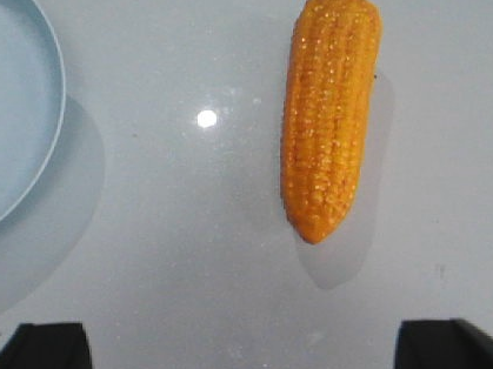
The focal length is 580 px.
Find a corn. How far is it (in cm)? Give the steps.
Position in the image: (339, 26)
Endpoints: (284, 110), (366, 123)
Span in the image = √((366 − 284)² + (123 − 110)²) = 83 px
True span ≈ 4.1 cm
Distance from the camera = focal length × true span / span in the image = 580 × 4.1 / 83 = 28.7 cm
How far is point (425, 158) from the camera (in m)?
0.305
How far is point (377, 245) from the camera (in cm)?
29.1
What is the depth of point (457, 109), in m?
0.313
